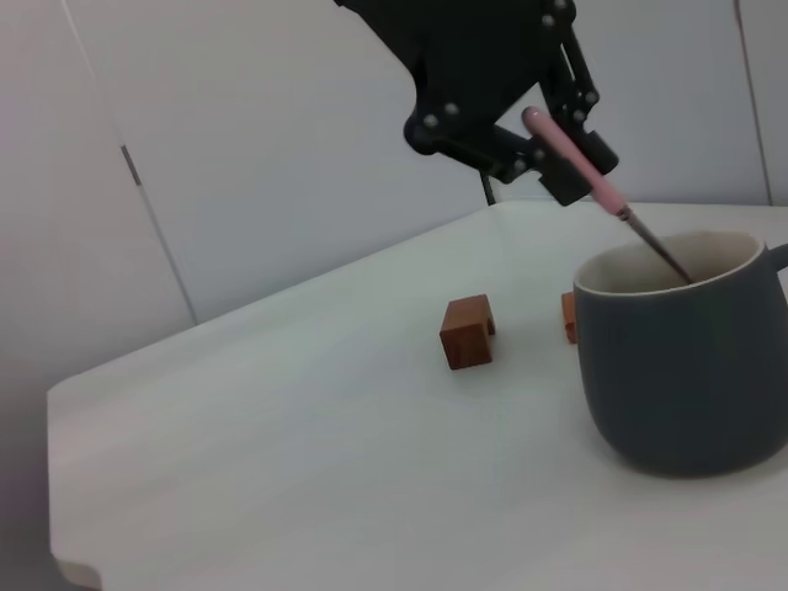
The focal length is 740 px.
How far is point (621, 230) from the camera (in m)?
0.70
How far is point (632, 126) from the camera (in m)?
0.74
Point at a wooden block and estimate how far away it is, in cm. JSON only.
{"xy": [469, 325], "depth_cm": 48.9}
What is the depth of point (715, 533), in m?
0.29
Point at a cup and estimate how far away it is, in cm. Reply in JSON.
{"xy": [685, 362], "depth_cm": 30.1}
